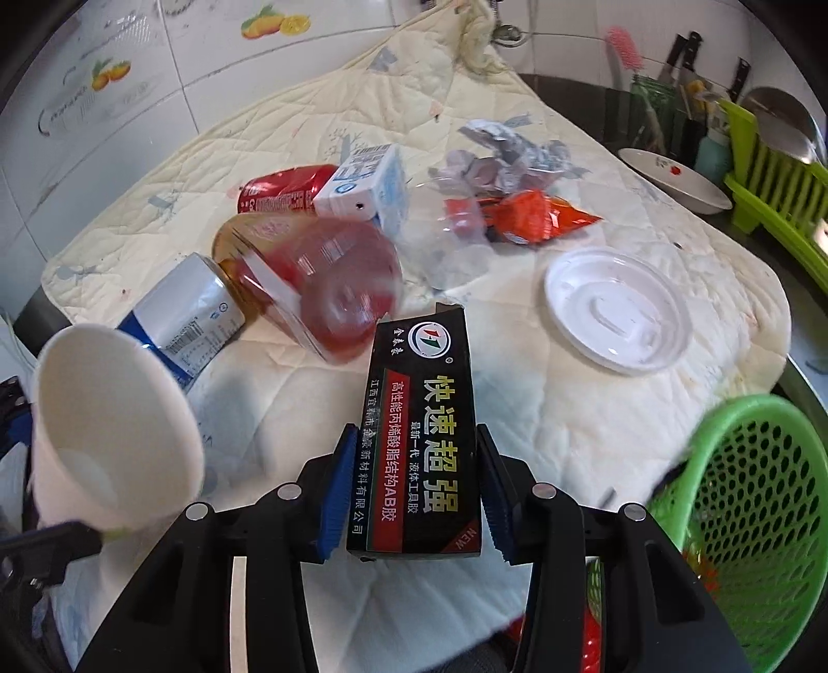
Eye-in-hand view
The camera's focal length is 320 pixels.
Operator: Please state where the white lid is relative to the camera as three numbers (x, y, z) in cm, using axes x right, y up, z forward.
Robot: (12.4, 2.2, 16.5)
Operator: Determine the 3D coordinates of the red bottle in the camera frame, defined as x right, y up, z forward, and express them in cm.
Robot: (-4.1, 2.6, 14.0)
